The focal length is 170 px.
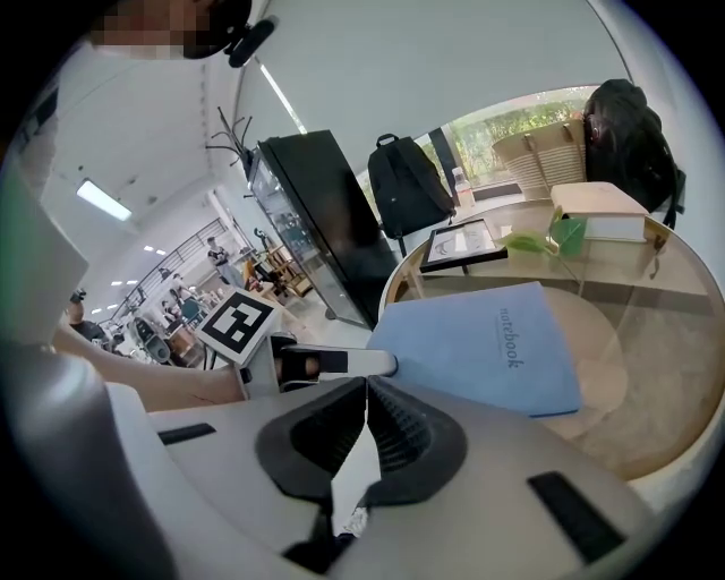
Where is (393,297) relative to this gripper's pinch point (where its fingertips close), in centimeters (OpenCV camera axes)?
(6.4, -4.4, 22.4)

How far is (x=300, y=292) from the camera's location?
2281mm

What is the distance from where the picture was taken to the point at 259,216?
244.7 cm

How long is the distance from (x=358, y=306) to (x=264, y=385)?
0.805m

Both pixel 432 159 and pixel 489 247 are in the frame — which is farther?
pixel 432 159

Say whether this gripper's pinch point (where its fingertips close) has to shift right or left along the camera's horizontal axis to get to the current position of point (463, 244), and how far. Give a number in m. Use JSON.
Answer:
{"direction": "right", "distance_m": 0.208}

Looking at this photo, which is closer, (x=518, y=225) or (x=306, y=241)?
(x=518, y=225)

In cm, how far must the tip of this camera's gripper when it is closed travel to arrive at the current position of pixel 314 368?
6.4

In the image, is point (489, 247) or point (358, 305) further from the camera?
point (358, 305)

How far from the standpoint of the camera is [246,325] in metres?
0.132

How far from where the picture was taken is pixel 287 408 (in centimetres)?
6.3

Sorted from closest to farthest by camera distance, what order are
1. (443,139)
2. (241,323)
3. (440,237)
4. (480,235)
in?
(241,323) → (480,235) → (440,237) → (443,139)

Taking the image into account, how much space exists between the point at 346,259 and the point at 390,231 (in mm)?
267

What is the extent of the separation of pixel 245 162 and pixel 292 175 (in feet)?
2.067

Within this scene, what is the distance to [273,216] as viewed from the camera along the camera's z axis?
0.867 meters

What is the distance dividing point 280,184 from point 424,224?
676 mm

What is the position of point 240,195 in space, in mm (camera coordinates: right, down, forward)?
(-2203, -1733, 2423)

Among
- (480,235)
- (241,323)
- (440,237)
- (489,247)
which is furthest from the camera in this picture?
(440,237)

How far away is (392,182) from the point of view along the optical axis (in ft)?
2.474

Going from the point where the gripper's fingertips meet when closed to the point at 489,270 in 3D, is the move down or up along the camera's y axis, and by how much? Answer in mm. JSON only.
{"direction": "up", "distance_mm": 90}

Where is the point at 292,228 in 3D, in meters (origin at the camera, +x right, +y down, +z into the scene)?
(-0.364, -0.327, 0.804)

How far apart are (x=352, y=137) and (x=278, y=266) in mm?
2009

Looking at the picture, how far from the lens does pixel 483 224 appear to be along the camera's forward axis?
0.344 meters

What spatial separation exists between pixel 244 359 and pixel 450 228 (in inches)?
19.56

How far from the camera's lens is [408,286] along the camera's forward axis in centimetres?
34.7

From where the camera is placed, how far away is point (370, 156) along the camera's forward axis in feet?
2.548

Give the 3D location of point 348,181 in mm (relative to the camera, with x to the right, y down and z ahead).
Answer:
(-86, -589, 817)
